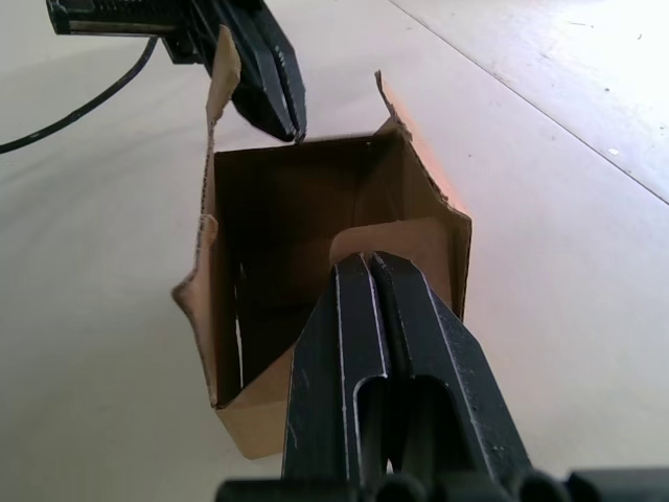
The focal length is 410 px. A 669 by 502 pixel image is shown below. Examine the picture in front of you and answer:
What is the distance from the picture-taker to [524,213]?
0.22 meters

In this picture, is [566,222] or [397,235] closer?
[397,235]

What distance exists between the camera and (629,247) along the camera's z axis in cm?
21.0

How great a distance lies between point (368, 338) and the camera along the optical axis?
64 mm

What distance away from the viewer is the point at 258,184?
163 millimetres

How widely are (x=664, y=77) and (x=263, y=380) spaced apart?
0.36 m

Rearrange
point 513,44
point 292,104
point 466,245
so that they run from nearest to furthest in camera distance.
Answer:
1. point 466,245
2. point 292,104
3. point 513,44

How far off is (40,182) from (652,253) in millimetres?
345

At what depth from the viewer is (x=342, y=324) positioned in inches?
2.61

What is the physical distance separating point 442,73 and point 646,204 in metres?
0.16

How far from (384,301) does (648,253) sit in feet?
0.66

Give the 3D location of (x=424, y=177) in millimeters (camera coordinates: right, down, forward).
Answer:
(26, -20, 113)

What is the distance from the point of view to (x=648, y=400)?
0.538 ft

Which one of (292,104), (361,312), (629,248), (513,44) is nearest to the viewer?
(361,312)

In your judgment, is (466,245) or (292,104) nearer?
(466,245)

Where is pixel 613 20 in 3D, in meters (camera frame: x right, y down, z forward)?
(0.234, -0.190, 0.335)

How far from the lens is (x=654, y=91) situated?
28.3 centimetres

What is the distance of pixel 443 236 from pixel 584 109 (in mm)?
242

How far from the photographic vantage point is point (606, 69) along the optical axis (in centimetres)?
29.9

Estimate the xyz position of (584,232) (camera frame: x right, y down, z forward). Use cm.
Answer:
(13.4, -0.9, 21.6)

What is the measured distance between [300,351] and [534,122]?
0.874 feet

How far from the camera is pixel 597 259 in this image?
0.675 feet

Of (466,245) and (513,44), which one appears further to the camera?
(513,44)
